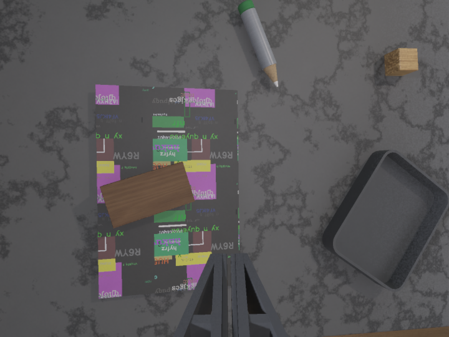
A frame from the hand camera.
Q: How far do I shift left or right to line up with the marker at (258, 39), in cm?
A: 3.2 cm to the right
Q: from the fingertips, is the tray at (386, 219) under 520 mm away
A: yes
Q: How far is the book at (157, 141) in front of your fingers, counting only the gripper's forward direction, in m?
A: approx. 0.218 m
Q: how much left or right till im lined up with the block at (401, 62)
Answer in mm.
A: 184 mm to the right
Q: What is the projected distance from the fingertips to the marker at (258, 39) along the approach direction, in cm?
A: approx. 27.6 cm
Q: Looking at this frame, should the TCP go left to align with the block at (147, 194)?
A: yes
